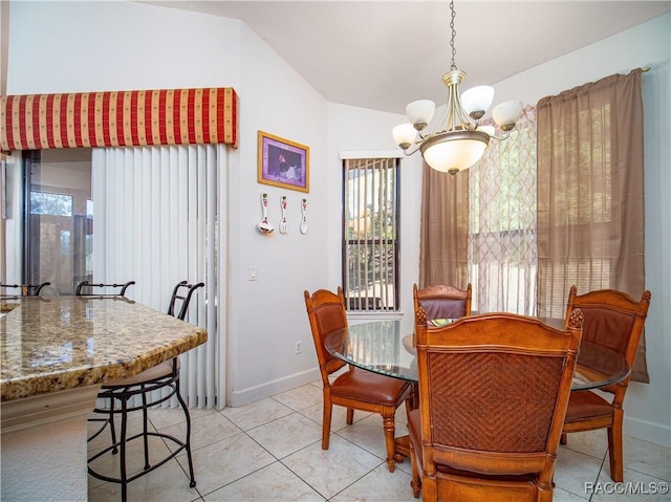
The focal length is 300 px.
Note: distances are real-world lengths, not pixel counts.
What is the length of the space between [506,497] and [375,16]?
273cm

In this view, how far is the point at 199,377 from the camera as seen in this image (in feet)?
7.77

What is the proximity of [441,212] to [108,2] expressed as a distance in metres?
3.35

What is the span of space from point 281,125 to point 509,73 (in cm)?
208

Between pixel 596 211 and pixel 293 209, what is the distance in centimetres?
235

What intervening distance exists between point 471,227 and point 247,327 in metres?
2.24

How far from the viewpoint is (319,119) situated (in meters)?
3.15

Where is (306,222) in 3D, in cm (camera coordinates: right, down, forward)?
(-28, -28, 294)

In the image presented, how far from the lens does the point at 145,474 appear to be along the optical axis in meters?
1.49

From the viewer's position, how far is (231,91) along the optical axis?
2.28m

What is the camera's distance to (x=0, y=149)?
240cm

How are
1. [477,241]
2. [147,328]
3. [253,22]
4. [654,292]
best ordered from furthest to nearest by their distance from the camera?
1. [477,241]
2. [253,22]
3. [654,292]
4. [147,328]

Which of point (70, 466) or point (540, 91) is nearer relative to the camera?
point (70, 466)

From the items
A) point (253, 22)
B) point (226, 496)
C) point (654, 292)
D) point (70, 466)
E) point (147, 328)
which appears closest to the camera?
point (70, 466)

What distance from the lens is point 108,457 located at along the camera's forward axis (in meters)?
1.77

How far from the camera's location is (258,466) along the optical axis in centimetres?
172

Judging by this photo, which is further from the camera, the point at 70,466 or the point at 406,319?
the point at 406,319

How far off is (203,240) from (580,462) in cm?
289

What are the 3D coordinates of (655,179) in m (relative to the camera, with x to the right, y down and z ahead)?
(2.10, -0.47, 1.97)

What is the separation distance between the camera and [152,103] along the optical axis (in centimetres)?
229

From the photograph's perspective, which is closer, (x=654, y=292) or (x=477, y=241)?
(x=654, y=292)

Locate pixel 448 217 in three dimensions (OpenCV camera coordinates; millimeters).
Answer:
(1122, -334, 2992)

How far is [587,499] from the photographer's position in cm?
148
